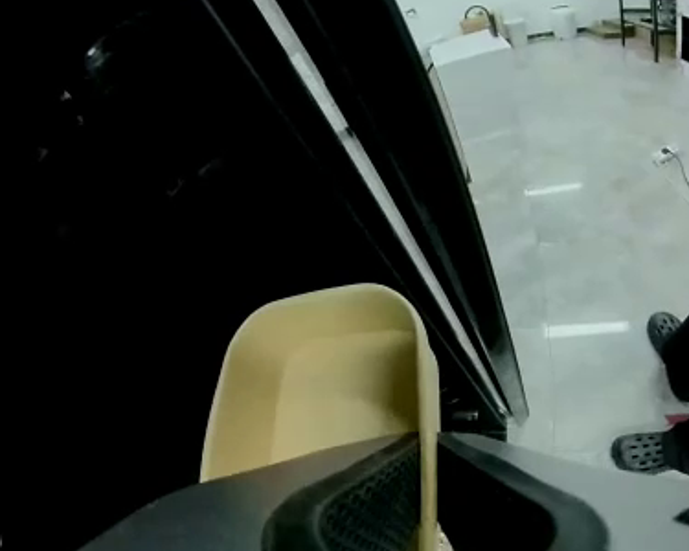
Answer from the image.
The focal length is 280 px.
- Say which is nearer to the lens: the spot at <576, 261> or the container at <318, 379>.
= container at <318, 379>
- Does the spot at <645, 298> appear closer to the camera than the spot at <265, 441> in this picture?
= no
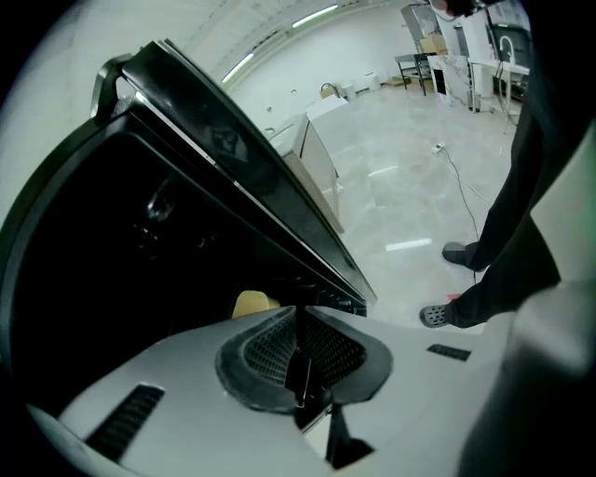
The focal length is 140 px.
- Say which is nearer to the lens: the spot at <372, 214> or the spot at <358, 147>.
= spot at <372, 214>
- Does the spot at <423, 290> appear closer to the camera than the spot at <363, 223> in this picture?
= yes
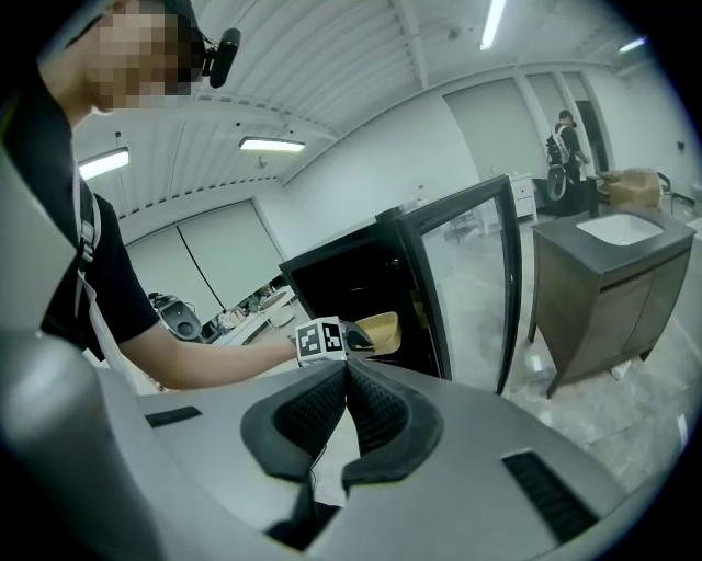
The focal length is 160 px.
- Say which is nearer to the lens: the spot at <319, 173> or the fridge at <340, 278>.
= fridge at <340, 278>
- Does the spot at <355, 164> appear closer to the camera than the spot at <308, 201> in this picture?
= yes
